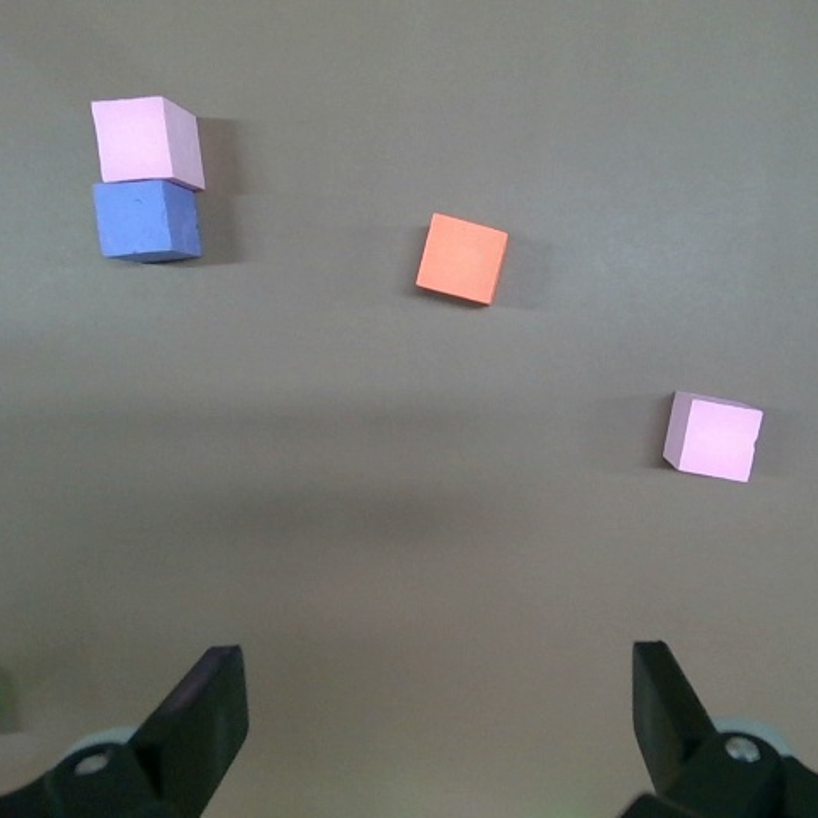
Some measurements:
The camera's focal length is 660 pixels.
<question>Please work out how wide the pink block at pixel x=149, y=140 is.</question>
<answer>76mm</answer>
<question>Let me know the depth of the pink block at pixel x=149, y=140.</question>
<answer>522mm</answer>
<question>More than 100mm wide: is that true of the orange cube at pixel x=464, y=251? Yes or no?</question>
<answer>No</answer>
